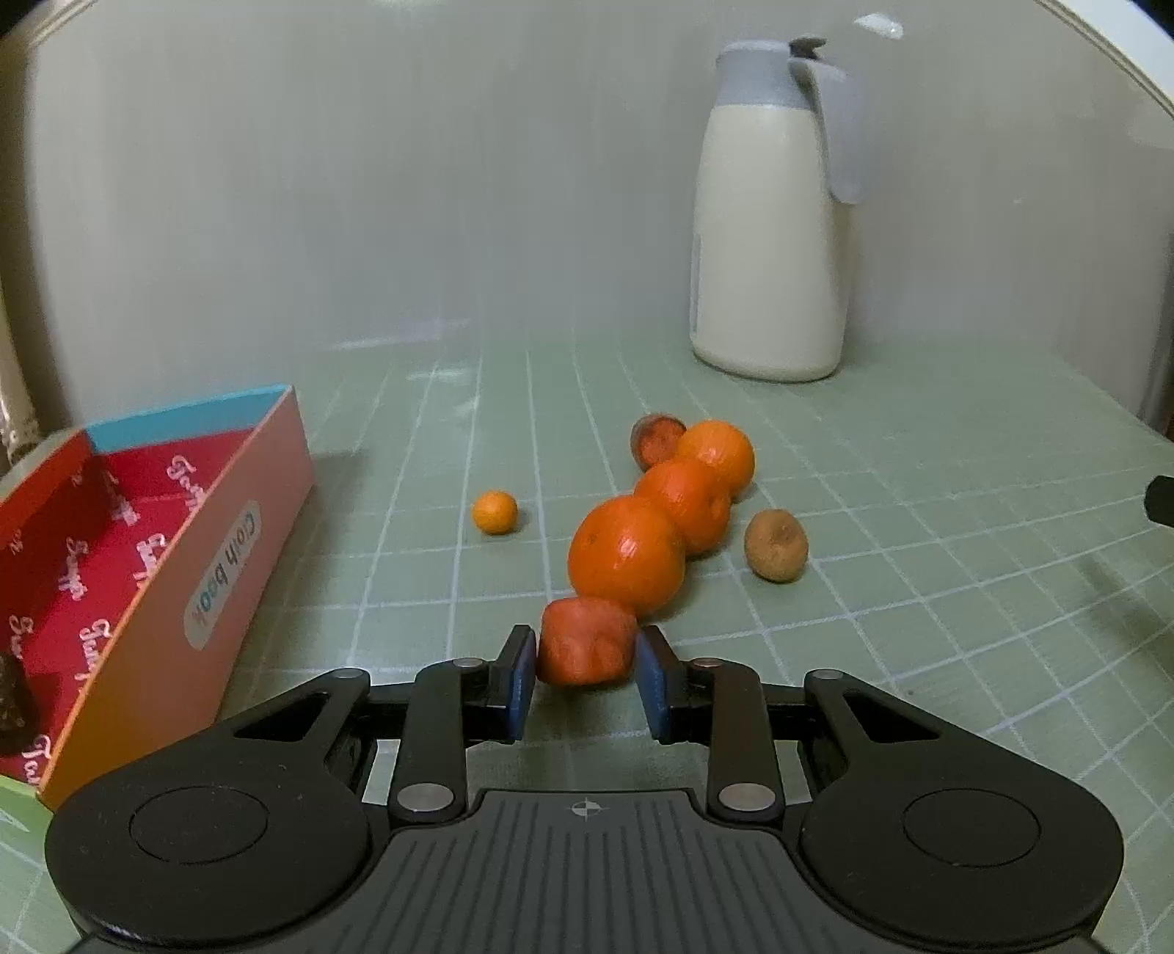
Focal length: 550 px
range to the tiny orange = 23.4 cm
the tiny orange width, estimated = 2.1 cm
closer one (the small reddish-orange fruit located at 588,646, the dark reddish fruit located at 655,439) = the small reddish-orange fruit
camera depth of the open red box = 17.1 cm
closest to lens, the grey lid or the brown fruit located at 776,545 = the brown fruit
